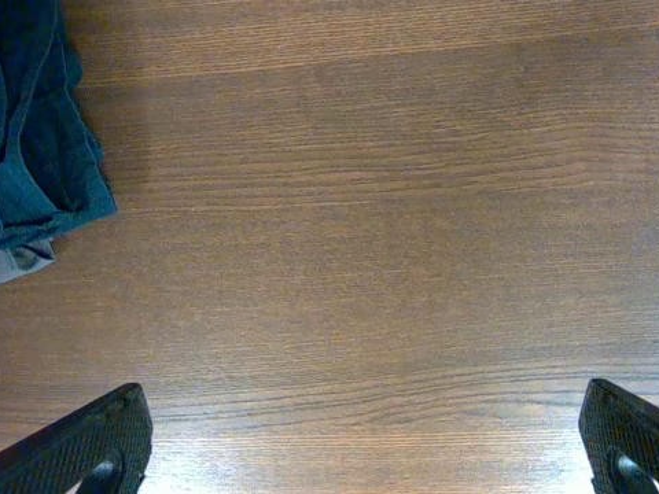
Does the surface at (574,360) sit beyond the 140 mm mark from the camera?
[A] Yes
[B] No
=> [A] Yes
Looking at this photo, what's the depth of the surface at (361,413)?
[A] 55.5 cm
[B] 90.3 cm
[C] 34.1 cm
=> [C] 34.1 cm
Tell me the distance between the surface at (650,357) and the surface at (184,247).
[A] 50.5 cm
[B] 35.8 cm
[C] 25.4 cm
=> [B] 35.8 cm
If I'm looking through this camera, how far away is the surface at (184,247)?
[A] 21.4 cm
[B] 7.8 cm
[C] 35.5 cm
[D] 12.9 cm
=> [C] 35.5 cm
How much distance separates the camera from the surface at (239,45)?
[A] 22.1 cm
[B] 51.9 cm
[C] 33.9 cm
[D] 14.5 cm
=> [C] 33.9 cm
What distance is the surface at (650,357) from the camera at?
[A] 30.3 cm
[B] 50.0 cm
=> [A] 30.3 cm
